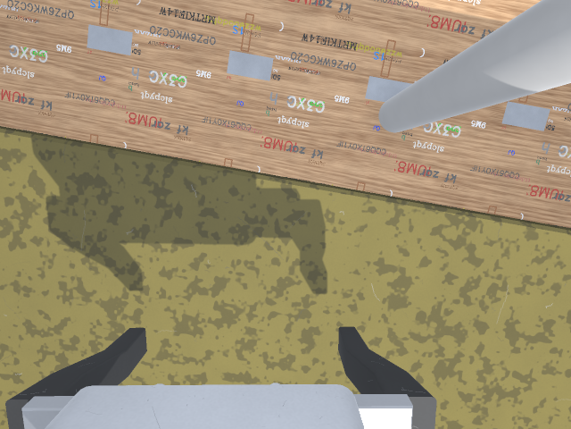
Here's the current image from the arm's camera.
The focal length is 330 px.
Which has the larger distance to the camera, the spot at pixel x=186, y=364 or the spot at pixel x=91, y=89? -> The spot at pixel x=91, y=89 is further away.
Is the spot at pixel x=70, y=250 set back farther from the camera than the spot at pixel x=277, y=155? Return a boolean. -> False
Is the spot at pixel x=46, y=274 at a shallower depth than the spot at pixel x=303, y=72? Return a boolean. -> True
